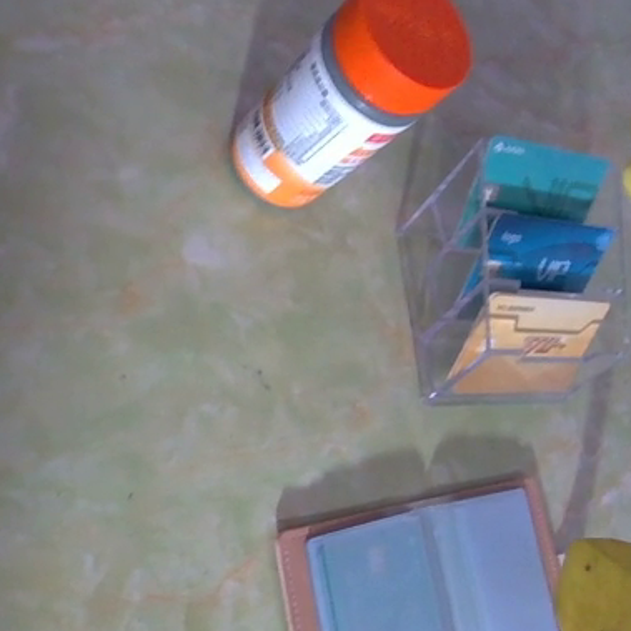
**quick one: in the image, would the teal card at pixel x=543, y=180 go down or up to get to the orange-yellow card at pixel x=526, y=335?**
down

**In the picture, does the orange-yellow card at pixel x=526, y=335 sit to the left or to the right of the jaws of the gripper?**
right

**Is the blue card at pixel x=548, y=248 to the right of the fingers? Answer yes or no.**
yes

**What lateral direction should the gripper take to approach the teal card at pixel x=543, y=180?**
right

